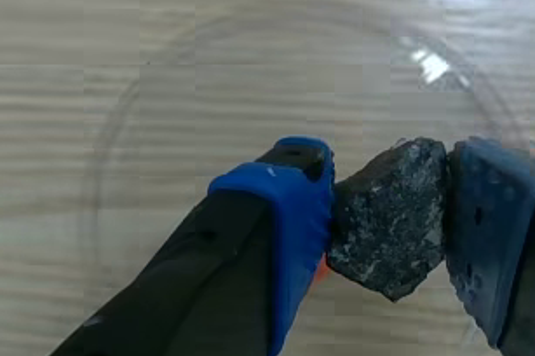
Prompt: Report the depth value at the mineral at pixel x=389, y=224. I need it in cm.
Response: 13.9cm

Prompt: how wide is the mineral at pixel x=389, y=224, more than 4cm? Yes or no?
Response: no

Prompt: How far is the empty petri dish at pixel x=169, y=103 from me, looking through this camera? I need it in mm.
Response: 152mm

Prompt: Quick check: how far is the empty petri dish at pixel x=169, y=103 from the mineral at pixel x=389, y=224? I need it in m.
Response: 0.055m

